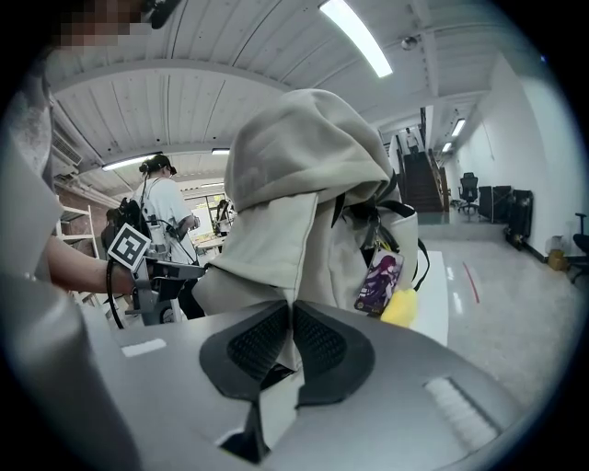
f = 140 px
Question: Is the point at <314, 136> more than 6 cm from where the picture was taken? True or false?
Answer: true

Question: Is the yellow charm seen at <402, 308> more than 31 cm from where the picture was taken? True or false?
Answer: false

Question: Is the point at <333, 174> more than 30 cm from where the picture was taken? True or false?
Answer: false

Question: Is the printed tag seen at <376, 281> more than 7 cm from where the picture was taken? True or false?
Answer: true

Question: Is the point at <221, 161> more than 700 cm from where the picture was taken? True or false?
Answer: false

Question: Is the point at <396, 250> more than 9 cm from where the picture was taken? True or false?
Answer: true

